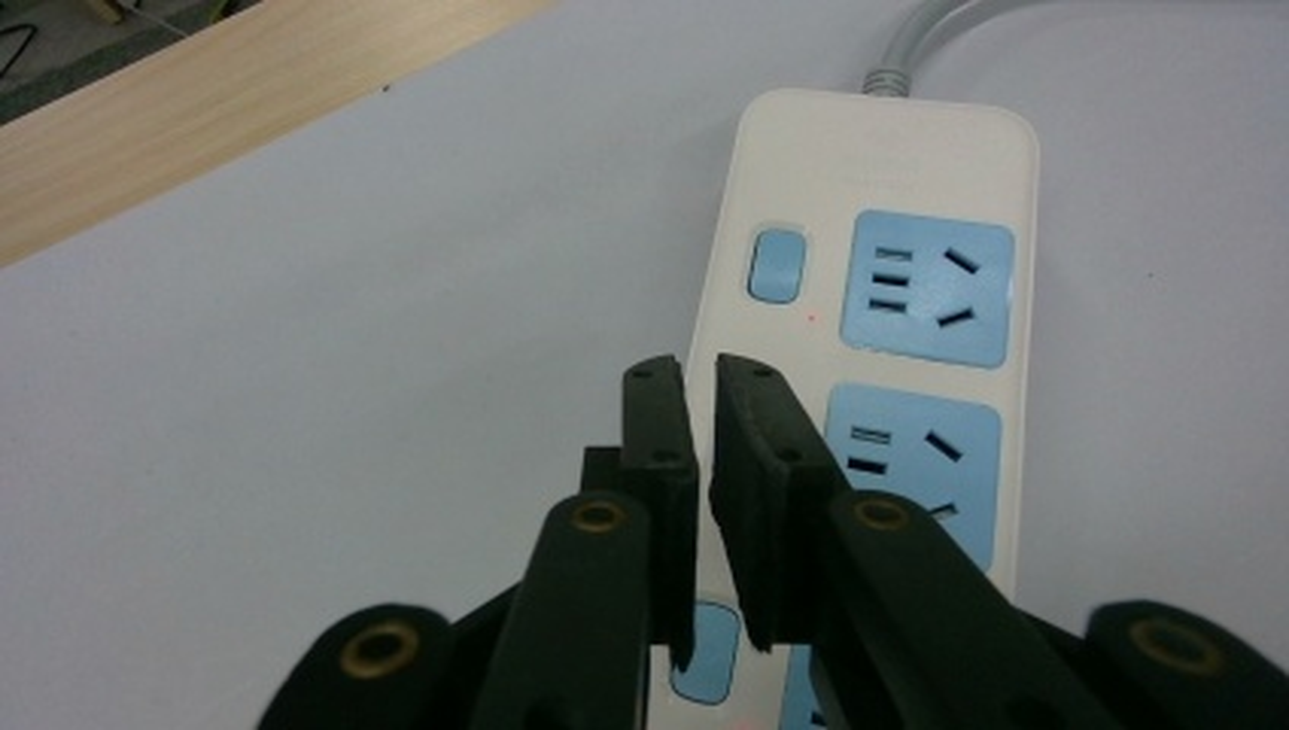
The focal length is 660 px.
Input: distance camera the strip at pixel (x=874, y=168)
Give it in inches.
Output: about 6.1 inches
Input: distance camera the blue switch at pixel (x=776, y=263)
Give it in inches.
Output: about 5.9 inches
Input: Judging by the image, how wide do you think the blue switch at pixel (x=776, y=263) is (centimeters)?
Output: about 1.1 centimeters
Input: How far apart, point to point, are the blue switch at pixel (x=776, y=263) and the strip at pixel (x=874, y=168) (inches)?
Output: about 1.3 inches
